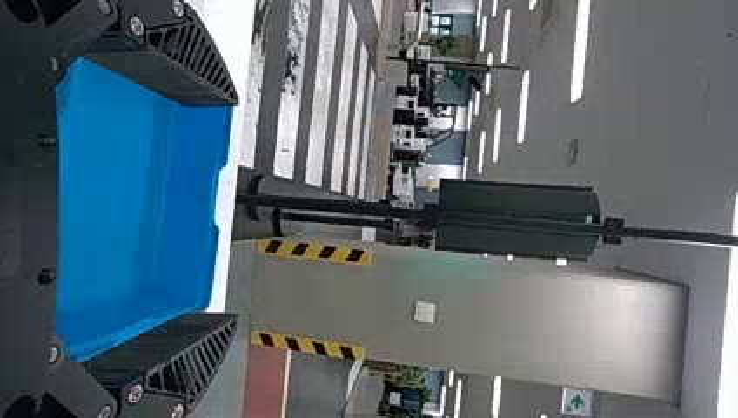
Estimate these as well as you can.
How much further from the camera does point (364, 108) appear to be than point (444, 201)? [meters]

4.22 meters

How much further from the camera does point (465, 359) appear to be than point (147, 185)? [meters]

1.90 meters

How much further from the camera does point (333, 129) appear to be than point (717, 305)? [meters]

2.09 meters

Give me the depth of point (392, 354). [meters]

2.44 meters

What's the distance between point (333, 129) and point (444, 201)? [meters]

2.59 meters

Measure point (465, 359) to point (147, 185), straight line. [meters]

2.32 meters

